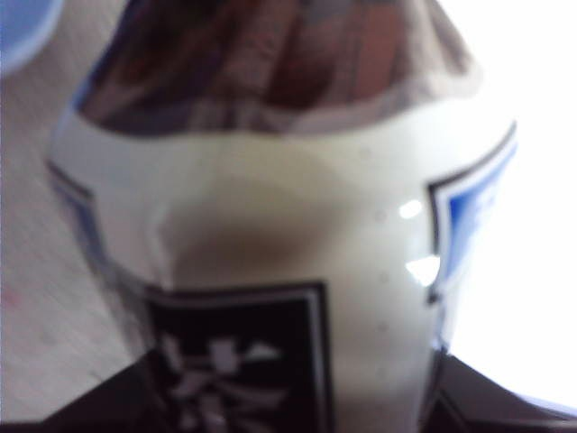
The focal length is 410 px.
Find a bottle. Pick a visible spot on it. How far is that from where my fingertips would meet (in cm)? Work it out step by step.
Where the fingertips would meet: pixel (298, 312), depth ≈ 12.3 cm
Bottle: pixel (275, 170), depth ≈ 19.0 cm
Ahead = object depth − fingertip depth = 19.0 − 12.3 = 6.7 cm
Right of the fingertips ≈ -1.0 cm
Down from the fingertips ≈ -5.0 cm
Total distance = √(ahead² + right² + down²) = √(6.7² + (-1.0)² + (-5.0)²) = 8.4 cm
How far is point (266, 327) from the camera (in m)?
0.15
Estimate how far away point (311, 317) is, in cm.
14.7
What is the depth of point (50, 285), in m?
0.23
